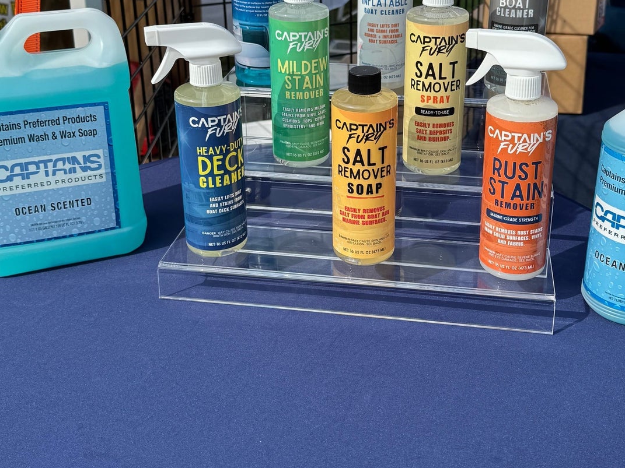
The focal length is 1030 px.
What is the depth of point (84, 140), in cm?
105.5
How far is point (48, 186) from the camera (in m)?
1.055
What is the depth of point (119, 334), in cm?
100.0
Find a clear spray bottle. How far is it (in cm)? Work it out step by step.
Position in the image: (516, 150)
Opposite edges: (516, 31), (516, 278)
Apparent size = 278 - 31 = 247 px
Actual size ≈ 23.3 cm
Distance = focal length · actual size / apparent size = 1030 · 23.3 / 247 = 97.2 cm
